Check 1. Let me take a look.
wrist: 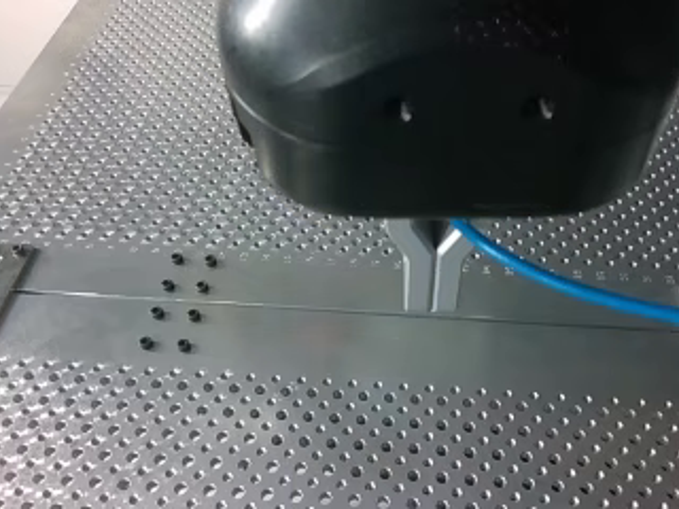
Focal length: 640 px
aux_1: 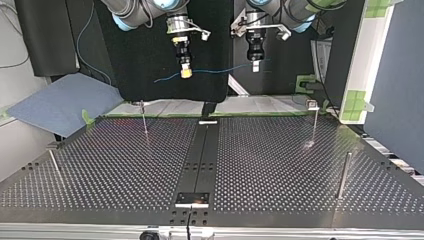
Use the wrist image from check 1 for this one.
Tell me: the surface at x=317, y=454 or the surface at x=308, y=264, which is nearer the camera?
surface at x=317, y=454

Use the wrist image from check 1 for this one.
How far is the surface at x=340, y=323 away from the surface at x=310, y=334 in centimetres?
2.6

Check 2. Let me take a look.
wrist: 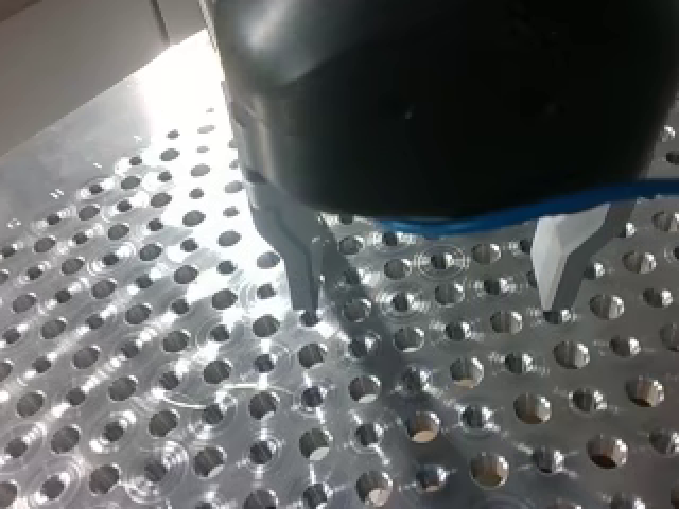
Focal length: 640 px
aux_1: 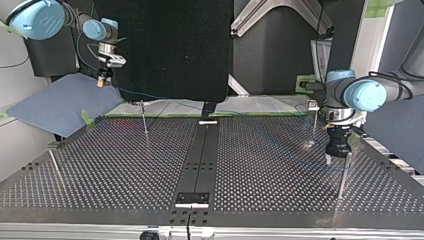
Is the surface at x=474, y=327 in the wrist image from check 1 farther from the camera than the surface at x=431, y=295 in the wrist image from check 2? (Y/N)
Y.

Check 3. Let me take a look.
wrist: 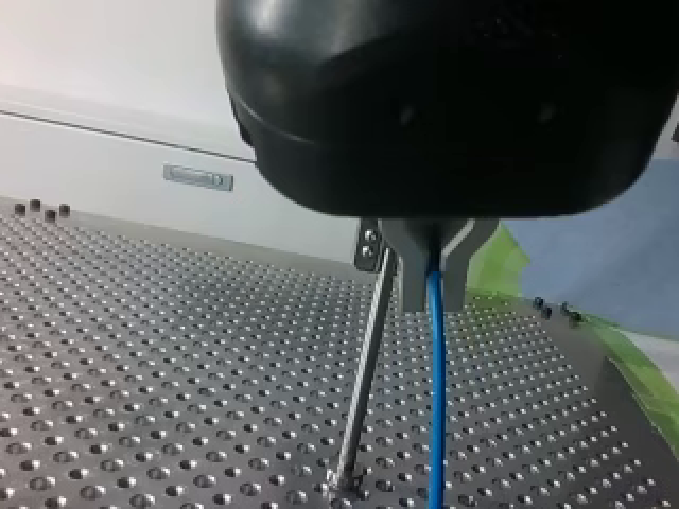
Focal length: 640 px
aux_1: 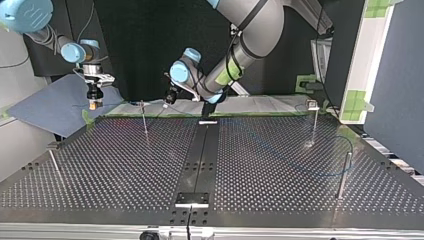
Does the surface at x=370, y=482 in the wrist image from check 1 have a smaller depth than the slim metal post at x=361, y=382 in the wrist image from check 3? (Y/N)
N.

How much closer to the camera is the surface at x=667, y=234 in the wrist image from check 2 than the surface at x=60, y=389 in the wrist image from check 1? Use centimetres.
31.9

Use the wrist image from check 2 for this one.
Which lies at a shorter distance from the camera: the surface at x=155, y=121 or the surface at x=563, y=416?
surface at x=563, y=416

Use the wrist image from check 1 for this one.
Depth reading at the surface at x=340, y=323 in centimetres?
53.7

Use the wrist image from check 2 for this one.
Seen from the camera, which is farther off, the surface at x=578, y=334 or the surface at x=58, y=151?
surface at x=58, y=151

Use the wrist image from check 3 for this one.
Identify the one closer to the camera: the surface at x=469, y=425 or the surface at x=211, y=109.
surface at x=469, y=425

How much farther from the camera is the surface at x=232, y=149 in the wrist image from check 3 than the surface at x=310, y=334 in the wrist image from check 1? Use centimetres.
60.1

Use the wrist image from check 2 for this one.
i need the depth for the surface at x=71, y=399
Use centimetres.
19.5

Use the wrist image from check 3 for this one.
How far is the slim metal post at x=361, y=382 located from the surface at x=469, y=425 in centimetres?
12.2

